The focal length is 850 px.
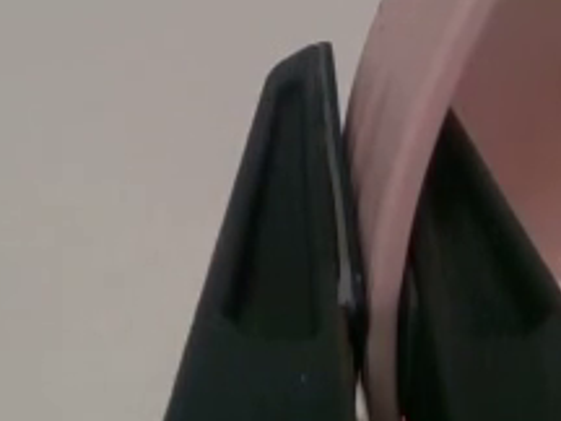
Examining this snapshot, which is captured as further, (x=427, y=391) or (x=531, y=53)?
(x=531, y=53)

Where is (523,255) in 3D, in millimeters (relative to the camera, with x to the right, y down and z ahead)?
(23, 4, 81)

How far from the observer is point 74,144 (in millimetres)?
495

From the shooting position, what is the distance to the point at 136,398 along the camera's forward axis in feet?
1.181

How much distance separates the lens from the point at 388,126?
8.4 centimetres

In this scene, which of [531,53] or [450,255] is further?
[531,53]

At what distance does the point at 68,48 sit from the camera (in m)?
0.580

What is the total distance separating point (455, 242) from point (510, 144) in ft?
0.185

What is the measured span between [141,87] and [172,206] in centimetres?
12.3

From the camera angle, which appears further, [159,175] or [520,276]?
[159,175]

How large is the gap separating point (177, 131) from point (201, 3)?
0.166m

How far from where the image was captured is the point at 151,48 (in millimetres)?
582

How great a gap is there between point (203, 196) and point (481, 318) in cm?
38.5

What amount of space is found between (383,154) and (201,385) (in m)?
0.028

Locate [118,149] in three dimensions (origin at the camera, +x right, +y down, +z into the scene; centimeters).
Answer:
(-9.4, -3.6, 49.1)

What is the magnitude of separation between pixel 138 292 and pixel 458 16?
34.4 centimetres

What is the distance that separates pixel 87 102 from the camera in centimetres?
52.6

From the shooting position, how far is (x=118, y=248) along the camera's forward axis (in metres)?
0.428

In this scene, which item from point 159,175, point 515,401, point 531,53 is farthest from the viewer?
point 159,175

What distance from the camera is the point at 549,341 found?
0.075 meters

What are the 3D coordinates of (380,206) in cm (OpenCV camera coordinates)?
(1.0, -0.1, 8.1)

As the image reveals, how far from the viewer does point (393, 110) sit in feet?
0.275

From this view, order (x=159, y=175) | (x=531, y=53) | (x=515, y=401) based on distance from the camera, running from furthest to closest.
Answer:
(x=159, y=175)
(x=531, y=53)
(x=515, y=401)
